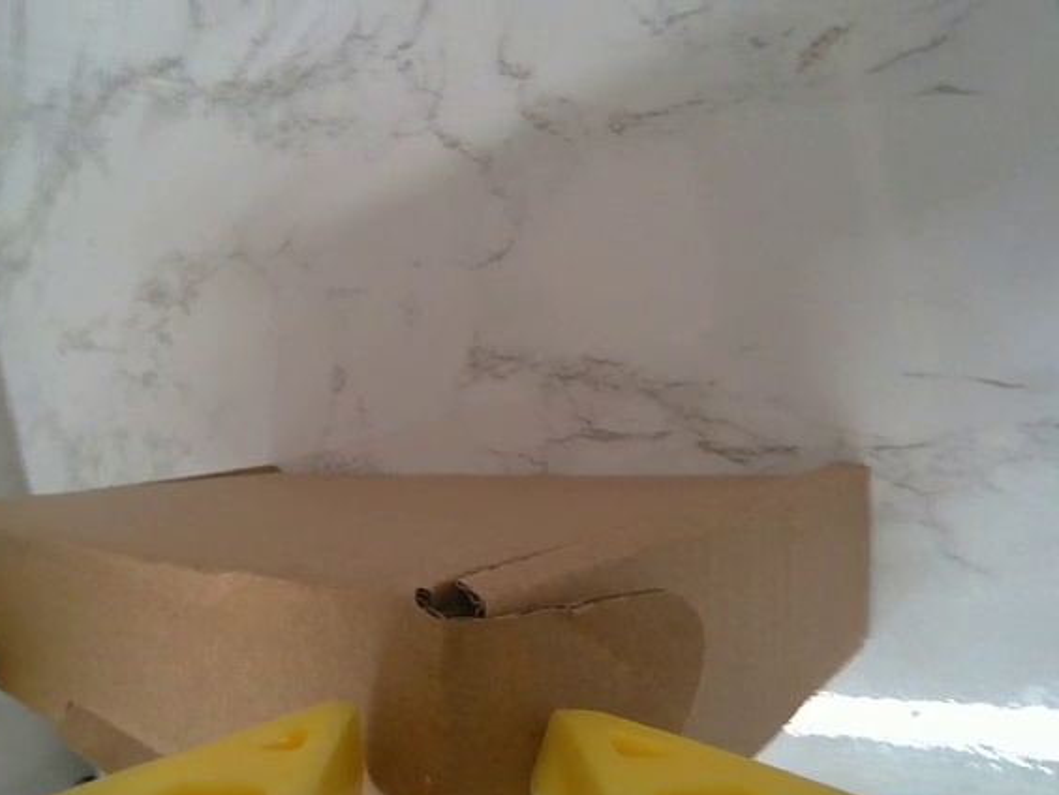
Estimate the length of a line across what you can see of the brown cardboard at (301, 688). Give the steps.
True size ≈ 21.8 cm
Edges: (11, 693), (823, 680)
Size in pixels = sqrt((823 - 11)^2 + (693 - 680)^2) = 812 px
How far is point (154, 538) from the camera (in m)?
0.164
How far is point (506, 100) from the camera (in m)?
0.256
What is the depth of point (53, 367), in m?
0.575
